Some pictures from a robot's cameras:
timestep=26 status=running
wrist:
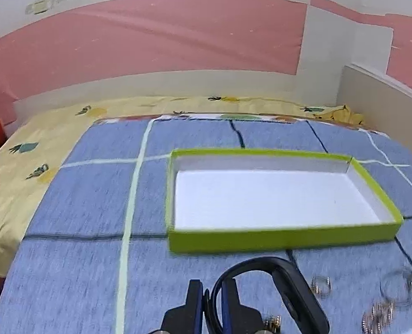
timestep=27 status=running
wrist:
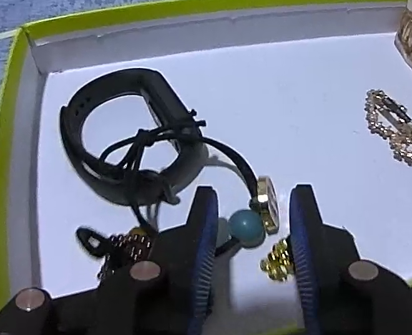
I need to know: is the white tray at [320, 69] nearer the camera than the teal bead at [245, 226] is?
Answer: no
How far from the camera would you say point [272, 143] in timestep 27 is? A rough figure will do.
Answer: 17 centimeters
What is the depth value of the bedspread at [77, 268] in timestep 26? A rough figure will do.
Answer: 21 centimeters
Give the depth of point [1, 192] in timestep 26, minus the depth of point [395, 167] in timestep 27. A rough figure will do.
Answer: 56 centimeters
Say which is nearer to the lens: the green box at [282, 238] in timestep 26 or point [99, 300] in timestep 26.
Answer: point [99, 300] in timestep 26
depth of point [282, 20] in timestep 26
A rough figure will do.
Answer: 122 centimeters
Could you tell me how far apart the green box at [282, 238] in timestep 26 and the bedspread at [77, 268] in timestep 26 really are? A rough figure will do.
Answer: 20 centimeters
